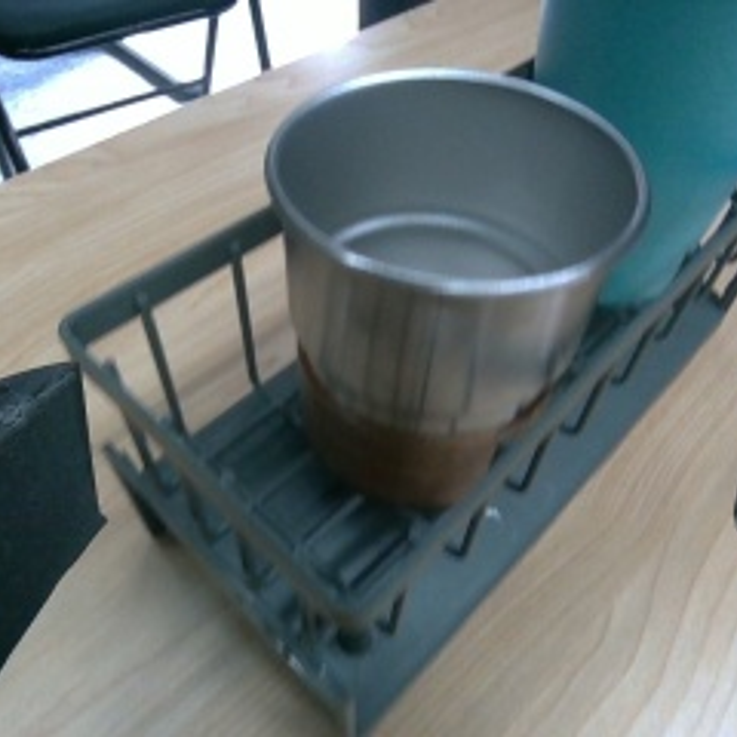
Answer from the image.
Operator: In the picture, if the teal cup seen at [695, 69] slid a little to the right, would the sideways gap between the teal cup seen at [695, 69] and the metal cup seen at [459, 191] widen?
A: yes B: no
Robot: A
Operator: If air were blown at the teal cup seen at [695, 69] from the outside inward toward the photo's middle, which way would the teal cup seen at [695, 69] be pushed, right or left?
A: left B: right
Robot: A
